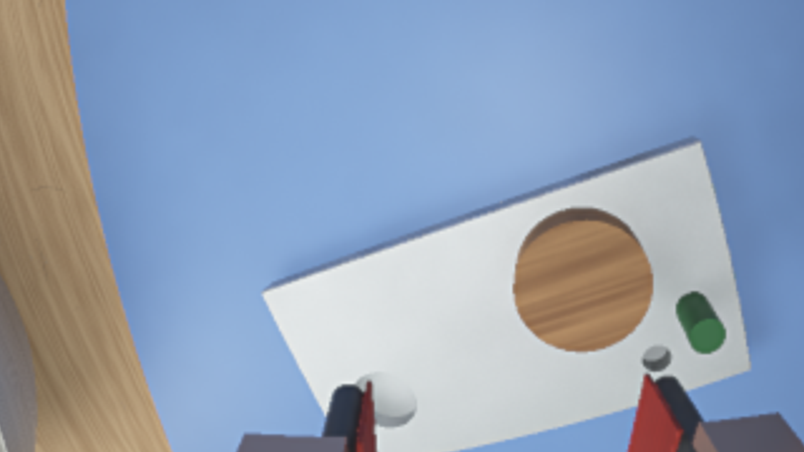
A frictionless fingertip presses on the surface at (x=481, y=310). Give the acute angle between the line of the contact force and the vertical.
0 degrees
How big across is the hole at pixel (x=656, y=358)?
0.9 centimetres
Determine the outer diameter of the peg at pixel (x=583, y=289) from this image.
3.4 centimetres
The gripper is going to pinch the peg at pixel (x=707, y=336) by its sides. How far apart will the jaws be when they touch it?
1.0 centimetres
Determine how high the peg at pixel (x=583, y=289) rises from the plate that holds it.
1.3 centimetres
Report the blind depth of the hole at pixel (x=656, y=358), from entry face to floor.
0.7 centimetres
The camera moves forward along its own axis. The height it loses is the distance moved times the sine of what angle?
69 degrees
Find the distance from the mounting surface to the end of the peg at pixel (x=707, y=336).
1.7 centimetres
